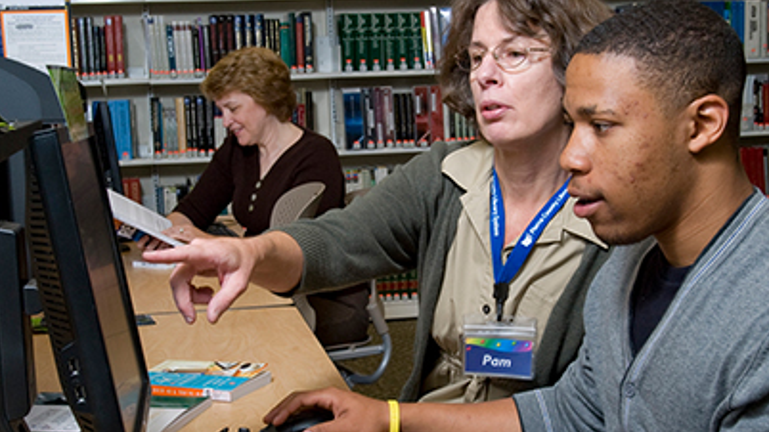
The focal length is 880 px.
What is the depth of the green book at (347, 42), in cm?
475.4
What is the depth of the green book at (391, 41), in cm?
476.2
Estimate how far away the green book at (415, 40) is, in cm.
475.8
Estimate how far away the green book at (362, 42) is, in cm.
475.4
